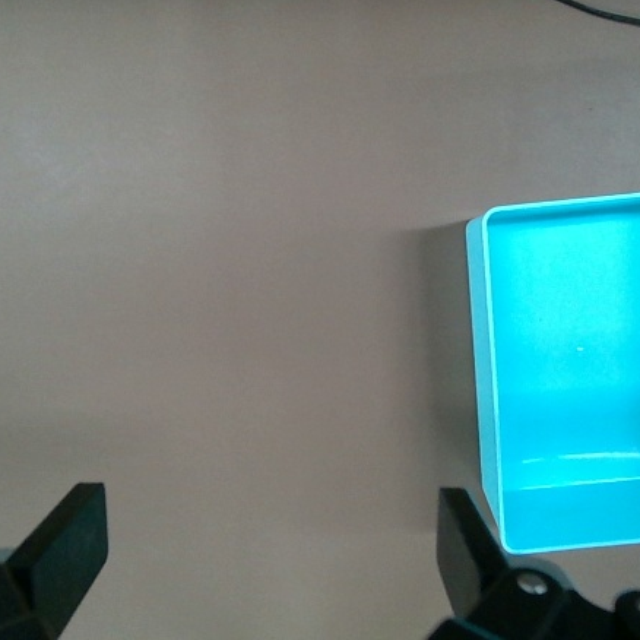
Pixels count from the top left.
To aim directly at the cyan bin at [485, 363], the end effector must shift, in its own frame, down.
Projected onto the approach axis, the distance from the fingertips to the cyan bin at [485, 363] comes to 0.372 metres.
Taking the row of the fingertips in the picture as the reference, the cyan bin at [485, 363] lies above it.
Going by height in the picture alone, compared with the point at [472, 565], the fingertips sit higher.
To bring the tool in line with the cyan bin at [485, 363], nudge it right.
